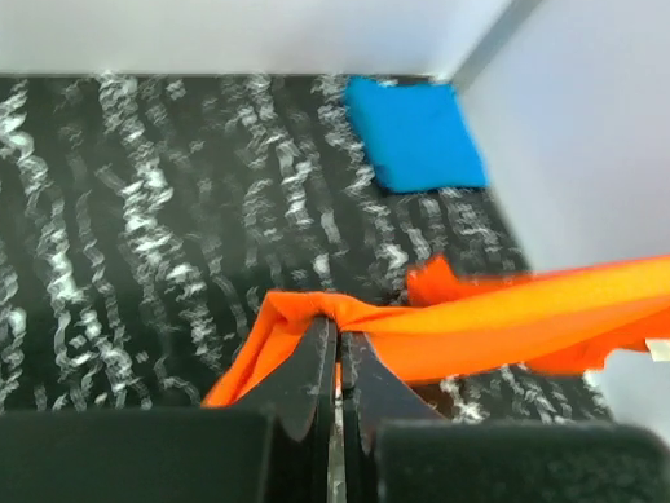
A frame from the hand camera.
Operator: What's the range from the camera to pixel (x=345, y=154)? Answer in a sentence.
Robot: The distance from the camera to pixel (x=345, y=154) is 829 mm.
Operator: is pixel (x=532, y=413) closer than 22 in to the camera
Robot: no
